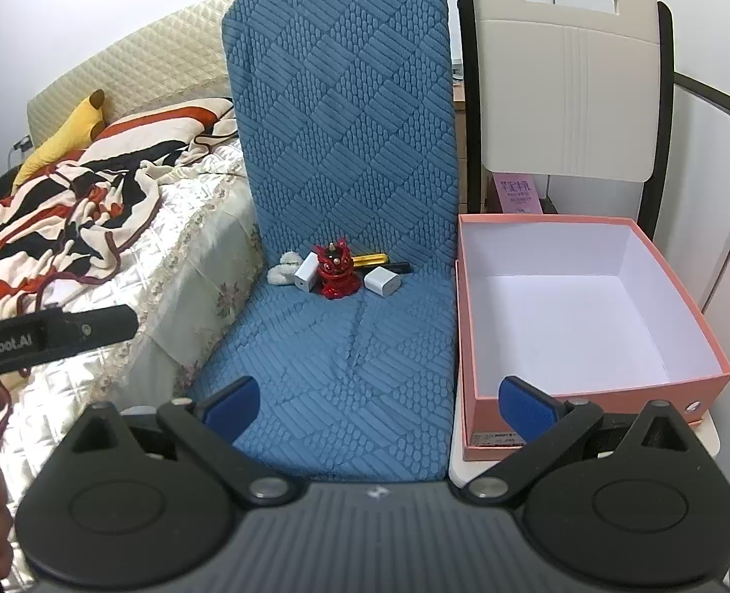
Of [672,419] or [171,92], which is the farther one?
[171,92]

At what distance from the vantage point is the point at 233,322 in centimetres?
59.2

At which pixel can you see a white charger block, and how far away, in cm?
[307,272], 59.9 cm

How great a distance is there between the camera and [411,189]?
549 mm

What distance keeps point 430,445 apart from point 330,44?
54.4cm

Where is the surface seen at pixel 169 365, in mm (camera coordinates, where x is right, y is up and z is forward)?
(-267, -93, 453)

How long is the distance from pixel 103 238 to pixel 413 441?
0.51 m

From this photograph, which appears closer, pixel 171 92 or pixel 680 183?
pixel 680 183

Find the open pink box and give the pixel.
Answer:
[596, 390]

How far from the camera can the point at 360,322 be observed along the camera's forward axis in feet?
1.84

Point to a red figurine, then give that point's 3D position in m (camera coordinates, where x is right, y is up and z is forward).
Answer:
(335, 276), at (-0.046, 0.031, 0.579)

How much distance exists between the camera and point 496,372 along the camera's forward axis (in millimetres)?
449

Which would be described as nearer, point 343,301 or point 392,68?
point 392,68

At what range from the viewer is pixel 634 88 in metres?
0.37

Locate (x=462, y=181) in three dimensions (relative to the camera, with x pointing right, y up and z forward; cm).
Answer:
(14.6, 17.4, 52.9)

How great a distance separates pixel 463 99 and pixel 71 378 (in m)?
0.63

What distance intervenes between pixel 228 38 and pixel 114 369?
506mm

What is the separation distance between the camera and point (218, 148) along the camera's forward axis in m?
0.84

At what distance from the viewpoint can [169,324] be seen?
1.506ft

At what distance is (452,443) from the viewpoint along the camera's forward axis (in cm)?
39.3
